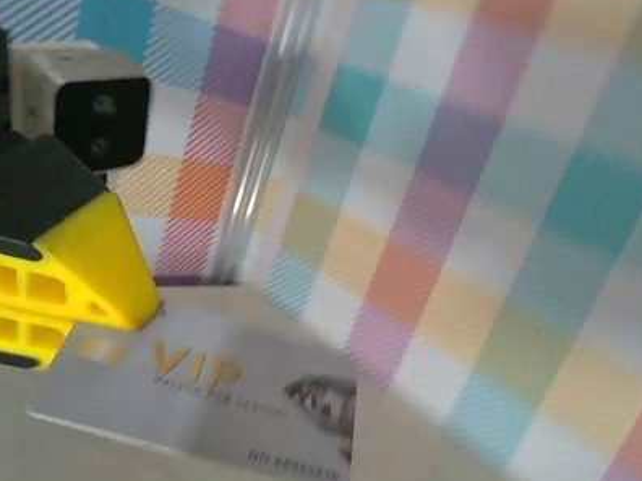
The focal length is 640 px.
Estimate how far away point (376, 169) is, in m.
0.807
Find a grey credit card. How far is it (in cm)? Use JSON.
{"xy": [203, 386], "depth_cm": 17.4}
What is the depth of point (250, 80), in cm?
87.4
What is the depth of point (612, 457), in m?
0.623
